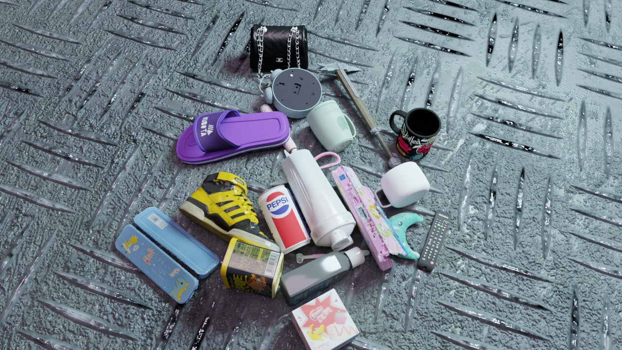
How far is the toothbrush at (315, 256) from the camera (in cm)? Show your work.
Edge pixels: (296, 258), (369, 254)
Actual size across the view ≈ 15.3 cm
Size in the image = √((369 − 296)² + (258 − 254)²) = 73 px
Focal length ≈ 450 px
Distance = focal length × actual size ÷ size in the image = 450 × 15.3 ÷ 73 = 94.3 cm
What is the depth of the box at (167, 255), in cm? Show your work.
Edge pixels: (125, 226), (197, 288)
Actual size across the view ≈ 19.4 cm
Size in the image = √((197 − 125)² + (288 − 226)²) = 95 px
Distance = focal length × actual size ÷ size in the image = 450 × 19.4 ÷ 95 = 91.9 cm
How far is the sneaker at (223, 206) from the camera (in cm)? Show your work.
Edge pixels: (189, 195), (279, 250)
Actual size across the view ≈ 22.1 cm
Size in the image = √((279 − 189)² + (250 − 195)²) = 105 px
Distance = focal length × actual size ÷ size in the image = 450 × 22.1 ÷ 105 = 94.7 cm
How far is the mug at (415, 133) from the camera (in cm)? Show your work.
Edge pixels: (416, 108), (415, 160)
Actual size across the view ≈ 12.2 cm
Size in the image = √((416 − 415)² + (160 − 108)²) = 52 px
Distance = focal length × actual size ÷ size in the image = 450 × 12.2 ÷ 52 = 105.6 cm
